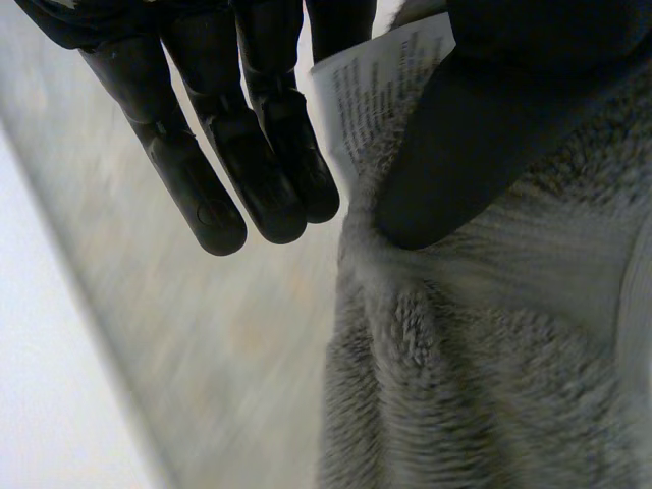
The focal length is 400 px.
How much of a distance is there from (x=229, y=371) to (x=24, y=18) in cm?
63.8

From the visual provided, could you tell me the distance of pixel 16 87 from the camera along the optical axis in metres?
0.603

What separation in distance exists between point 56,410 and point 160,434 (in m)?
0.123

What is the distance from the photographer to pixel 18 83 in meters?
0.604

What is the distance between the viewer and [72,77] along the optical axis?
60.5 centimetres

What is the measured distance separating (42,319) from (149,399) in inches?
6.36

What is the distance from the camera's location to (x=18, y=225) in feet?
1.721

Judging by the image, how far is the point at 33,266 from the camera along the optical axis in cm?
50.6

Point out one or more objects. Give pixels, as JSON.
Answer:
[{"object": "grey fleecy cloth", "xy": [489, 367]}, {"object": "white printed label", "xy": [372, 92]}]

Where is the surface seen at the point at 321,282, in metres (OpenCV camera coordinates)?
(-0.008, 0.047, 0.537)

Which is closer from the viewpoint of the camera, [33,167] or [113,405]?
[113,405]

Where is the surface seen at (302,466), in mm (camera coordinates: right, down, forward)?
(-31, 270, 491)

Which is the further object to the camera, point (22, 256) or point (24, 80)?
point (24, 80)

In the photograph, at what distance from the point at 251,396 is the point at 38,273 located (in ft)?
1.031

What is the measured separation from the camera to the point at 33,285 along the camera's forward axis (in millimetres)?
492

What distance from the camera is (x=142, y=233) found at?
555 millimetres

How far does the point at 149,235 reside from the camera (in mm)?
554
